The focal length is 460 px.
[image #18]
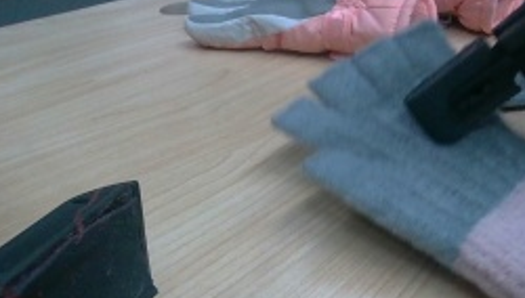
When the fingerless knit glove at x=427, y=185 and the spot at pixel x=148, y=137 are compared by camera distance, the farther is the spot at pixel x=148, y=137.
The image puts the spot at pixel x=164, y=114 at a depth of 29.0 cm.
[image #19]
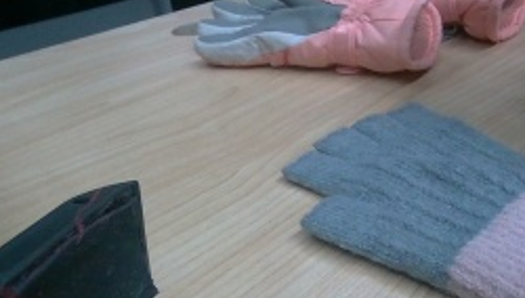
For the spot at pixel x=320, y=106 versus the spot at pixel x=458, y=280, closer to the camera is the spot at pixel x=458, y=280.
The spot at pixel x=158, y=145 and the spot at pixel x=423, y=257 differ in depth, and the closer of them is the spot at pixel x=423, y=257.
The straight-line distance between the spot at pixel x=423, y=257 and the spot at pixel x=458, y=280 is 1.6 cm.
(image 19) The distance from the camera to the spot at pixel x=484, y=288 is 13.8 cm.
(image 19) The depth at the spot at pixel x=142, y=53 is 44.6 cm.
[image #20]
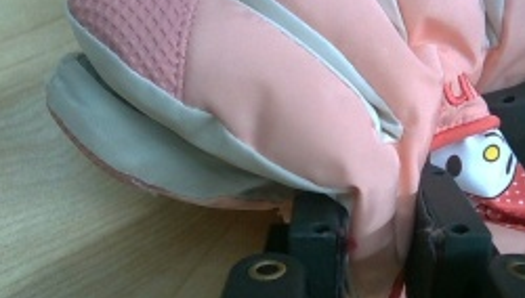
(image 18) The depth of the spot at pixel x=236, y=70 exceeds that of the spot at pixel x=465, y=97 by 17.1 cm.
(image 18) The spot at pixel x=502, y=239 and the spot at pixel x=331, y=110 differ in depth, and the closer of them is the spot at pixel x=502, y=239.
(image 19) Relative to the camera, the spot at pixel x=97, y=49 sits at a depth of 47.6 cm.
